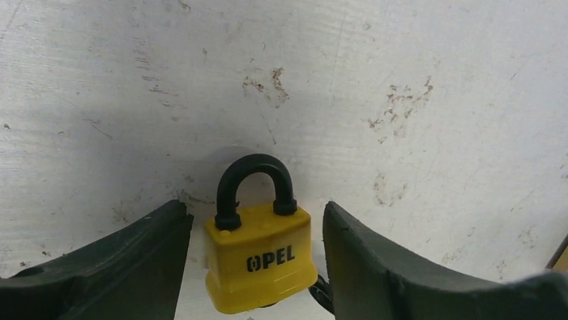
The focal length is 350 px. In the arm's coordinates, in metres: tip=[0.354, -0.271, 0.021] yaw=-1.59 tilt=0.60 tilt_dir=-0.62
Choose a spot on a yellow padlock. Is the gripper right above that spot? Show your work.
Yellow padlock: at (262, 268)
Going straight down, the gripper lands at: (251, 206)
Error right in the picture: about -0.002 m
Error up in the picture: about -0.019 m
Picture right, in the arm's axes = (cos(yaw), sin(yaw)) = (cos(-1.59), sin(-1.59)) = (-0.019, -1.000)
Picture up, in the arm's axes = (-sin(yaw), cos(yaw)) = (1.000, -0.019)
Move = error right * picture right + error up * picture up = -0.002 * (-0.019, -1.000) + (-0.019) * (1.000, -0.019) = (-0.019, 0.002) m
Goal = tip + move = (0.354, -0.271) + (-0.019, 0.002) = (0.335, -0.269) m
Distance to move = sqrt((-0.019)^2 + 0.002^2) = 0.019 m
Lined up (within 0.02 m)? 0.019 < 0.02, so yes
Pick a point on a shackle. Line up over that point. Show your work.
Shackle: at (254, 162)
Going straight down, the gripper lands at: (251, 206)
Error right in the picture: about 0.001 m
Error up in the picture: about 0.021 m
Picture right, in the arm's axes = (cos(yaw), sin(yaw)) = (cos(-1.59), sin(-1.59)) = (-0.019, -1.000)
Picture up, in the arm's axes = (-sin(yaw), cos(yaw)) = (1.000, -0.019)
Move = error right * picture right + error up * picture up = 0.001 * (-0.019, -1.000) + 0.021 * (1.000, -0.019) = (0.021, -0.001) m
Goal = tip + move = (0.354, -0.271) + (0.021, -0.001) = (0.375, -0.272) m
Distance to move = sqrt(0.021^2 + (-0.001)^2) = 0.021 m
Already lined up (within 0.02 m)? 0.021 >= 0.02, so no
